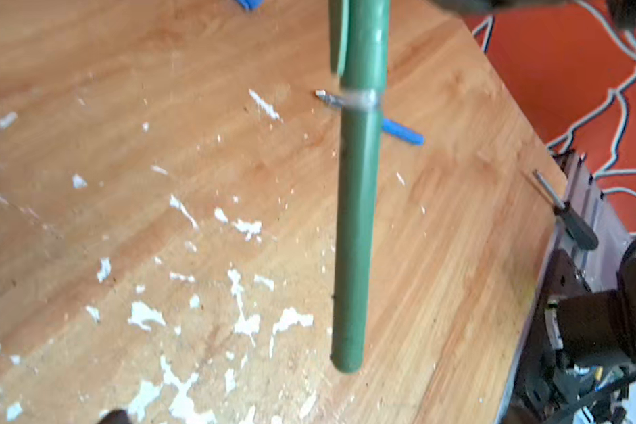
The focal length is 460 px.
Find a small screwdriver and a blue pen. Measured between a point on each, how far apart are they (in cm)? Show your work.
Small screwdriver: pixel (581, 232), depth ≈ 55.9 cm
Blue pen: pixel (419, 140), depth ≈ 42.7 cm
Offset in the image plane ≈ 24.9 cm
Depth offset = 55.9 - 42.7 = 13.2 cm
Total distance = sqrt(offset in the image plane^2 + depth offset^2) = sqrt(24.9^2 + 13.2^2) = 28.2 cm
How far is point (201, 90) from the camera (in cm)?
30.6
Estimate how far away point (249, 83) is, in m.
0.34
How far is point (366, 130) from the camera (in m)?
0.13
